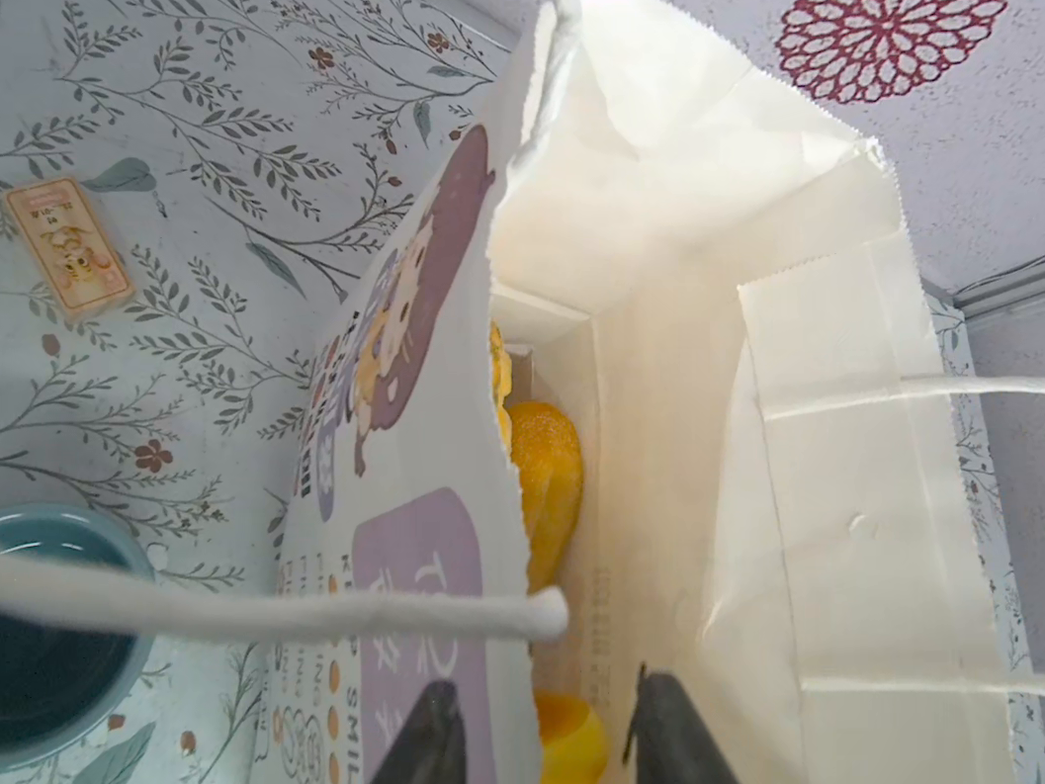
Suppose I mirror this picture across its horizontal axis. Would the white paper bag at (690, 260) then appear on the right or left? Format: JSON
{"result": "right"}

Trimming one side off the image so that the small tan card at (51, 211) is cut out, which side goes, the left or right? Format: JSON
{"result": "left"}

